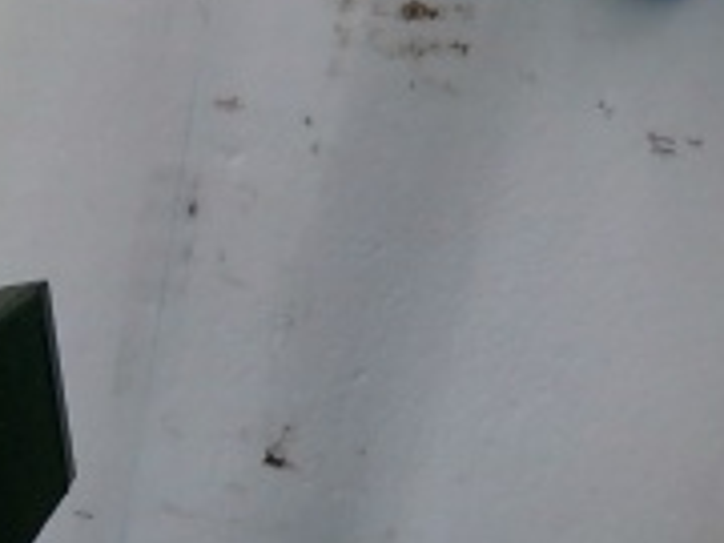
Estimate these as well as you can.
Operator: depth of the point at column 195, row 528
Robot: 254 mm.
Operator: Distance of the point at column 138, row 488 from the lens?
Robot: 254 mm.
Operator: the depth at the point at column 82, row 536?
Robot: 254 mm.
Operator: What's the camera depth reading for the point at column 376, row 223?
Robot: 254 mm.
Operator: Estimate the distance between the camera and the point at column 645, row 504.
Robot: 251 mm.
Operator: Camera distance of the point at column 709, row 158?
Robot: 252 mm.
